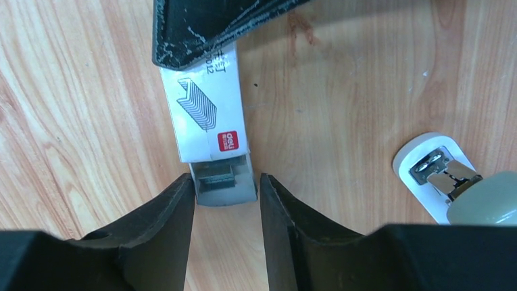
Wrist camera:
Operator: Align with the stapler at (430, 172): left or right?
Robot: Right
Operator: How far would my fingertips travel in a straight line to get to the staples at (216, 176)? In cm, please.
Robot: 1.3 centimeters
